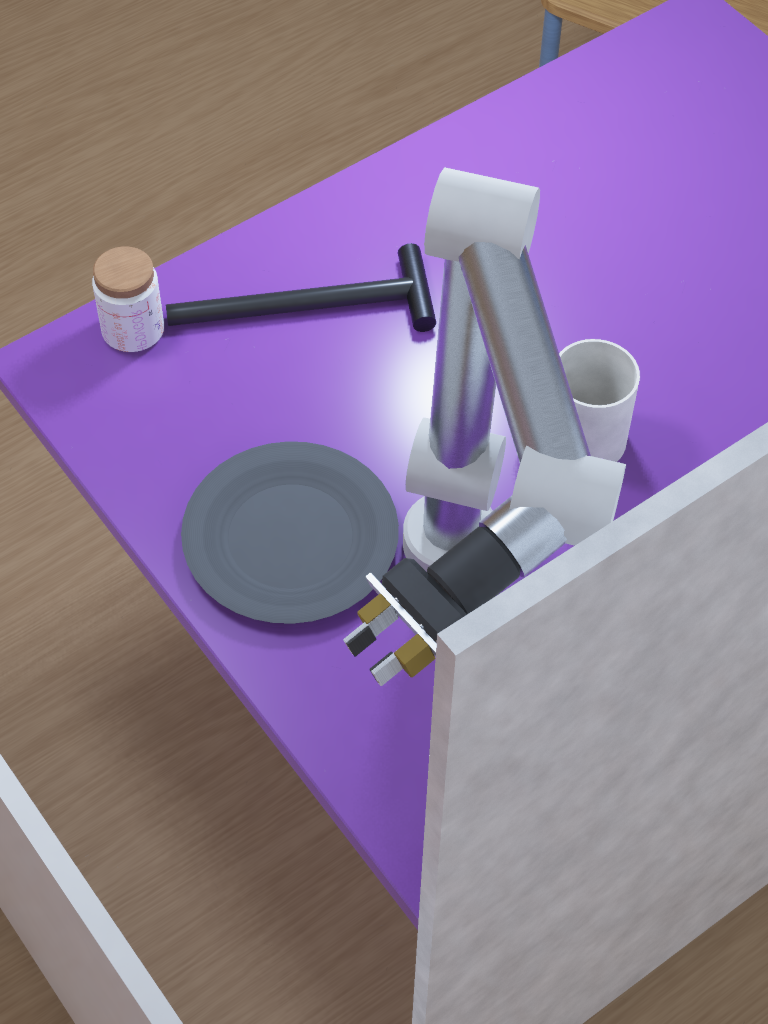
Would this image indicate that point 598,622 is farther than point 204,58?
No

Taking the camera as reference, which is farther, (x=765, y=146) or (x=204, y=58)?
(x=204, y=58)

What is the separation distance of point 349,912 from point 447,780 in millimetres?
1088

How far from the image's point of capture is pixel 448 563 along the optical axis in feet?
4.746

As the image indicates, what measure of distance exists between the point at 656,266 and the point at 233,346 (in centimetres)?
49.9

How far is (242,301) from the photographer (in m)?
2.022

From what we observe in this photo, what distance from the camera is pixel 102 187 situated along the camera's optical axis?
3.086 metres

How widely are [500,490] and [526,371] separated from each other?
0.452 metres

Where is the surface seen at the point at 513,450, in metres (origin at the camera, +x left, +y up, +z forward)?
(-0.139, 0.066, 1.942)

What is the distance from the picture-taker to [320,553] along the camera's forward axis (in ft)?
6.110

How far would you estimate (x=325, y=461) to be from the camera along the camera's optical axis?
1.916 metres

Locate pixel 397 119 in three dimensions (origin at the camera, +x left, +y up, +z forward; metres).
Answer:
(-0.024, 0.692, 3.182)

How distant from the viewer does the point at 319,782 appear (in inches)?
67.85

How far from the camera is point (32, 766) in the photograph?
8.141ft

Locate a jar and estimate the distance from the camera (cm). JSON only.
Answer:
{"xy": [127, 299], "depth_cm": 193.8}

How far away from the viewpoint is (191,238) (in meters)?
3.022

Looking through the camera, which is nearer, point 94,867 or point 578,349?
point 578,349

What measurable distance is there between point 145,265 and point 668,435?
594 mm
